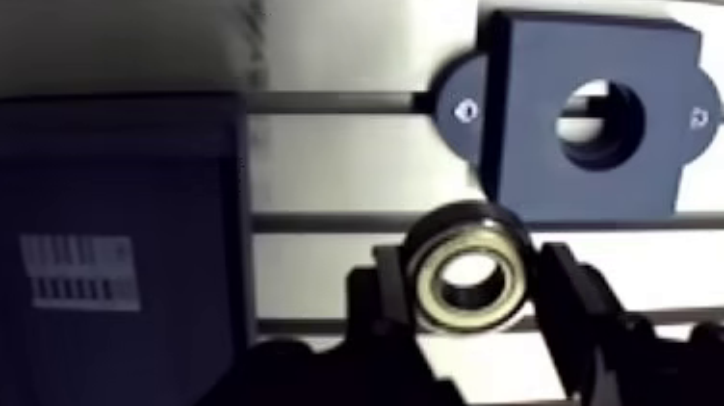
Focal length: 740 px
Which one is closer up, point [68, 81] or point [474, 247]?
Point [474, 247].
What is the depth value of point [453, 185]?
Approx. 11 inches.
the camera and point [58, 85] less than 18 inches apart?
Yes.
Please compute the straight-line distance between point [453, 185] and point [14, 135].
Approx. 7 inches.
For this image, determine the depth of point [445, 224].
Approx. 7 inches.
